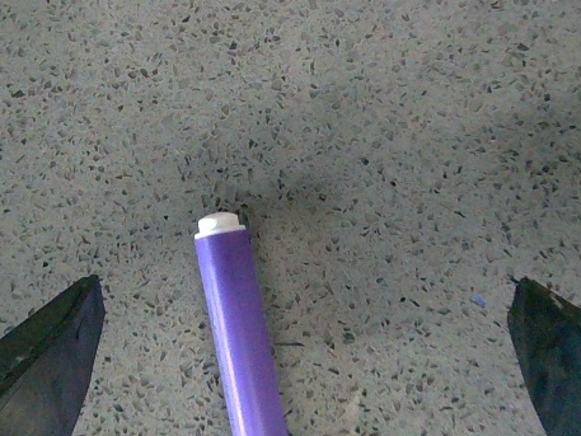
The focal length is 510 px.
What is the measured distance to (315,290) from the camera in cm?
15.2

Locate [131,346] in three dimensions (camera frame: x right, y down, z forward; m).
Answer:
(-0.048, 0.039, 0.151)

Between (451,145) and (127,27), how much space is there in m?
0.11

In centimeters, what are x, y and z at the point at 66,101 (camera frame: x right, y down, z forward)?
(-7.2, -3.8, 15.7)

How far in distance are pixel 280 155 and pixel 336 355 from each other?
0.200 feet

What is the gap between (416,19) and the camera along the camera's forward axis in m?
0.16

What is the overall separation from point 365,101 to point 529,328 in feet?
0.27

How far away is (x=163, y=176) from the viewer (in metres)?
0.15

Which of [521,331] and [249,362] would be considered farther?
[249,362]

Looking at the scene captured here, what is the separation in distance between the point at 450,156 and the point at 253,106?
0.06m

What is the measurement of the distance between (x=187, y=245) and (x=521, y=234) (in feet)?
0.32

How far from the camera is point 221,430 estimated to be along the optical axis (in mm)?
150

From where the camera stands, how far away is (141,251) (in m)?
0.15

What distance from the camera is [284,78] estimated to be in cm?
15.6

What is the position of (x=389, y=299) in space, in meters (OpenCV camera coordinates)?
(0.029, 0.023, 0.151)

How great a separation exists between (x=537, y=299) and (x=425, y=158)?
0.217ft

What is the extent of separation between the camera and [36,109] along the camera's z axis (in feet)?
0.51

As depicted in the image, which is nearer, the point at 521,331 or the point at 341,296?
the point at 521,331

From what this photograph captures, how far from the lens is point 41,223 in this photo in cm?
15.4

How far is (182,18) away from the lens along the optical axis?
0.16 meters

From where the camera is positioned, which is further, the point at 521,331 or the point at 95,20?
the point at 95,20
